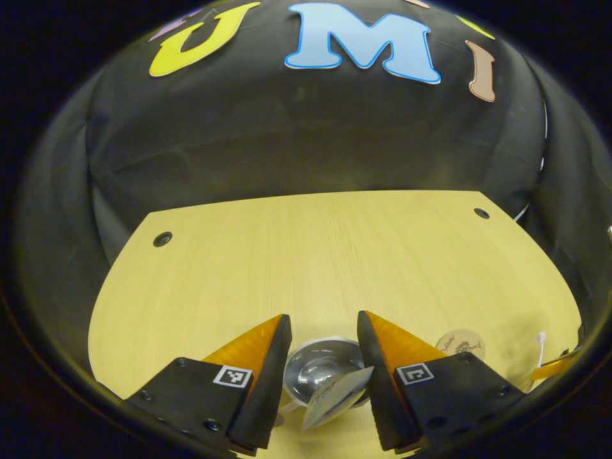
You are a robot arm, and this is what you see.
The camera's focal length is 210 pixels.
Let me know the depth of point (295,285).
0.281 m
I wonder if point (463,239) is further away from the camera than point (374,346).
yes
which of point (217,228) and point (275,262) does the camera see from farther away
point (217,228)
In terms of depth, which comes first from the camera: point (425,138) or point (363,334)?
point (363,334)
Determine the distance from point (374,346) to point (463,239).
0.386 m
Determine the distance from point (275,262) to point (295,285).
0.063 m
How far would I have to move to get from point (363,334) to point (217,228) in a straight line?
0.398 m
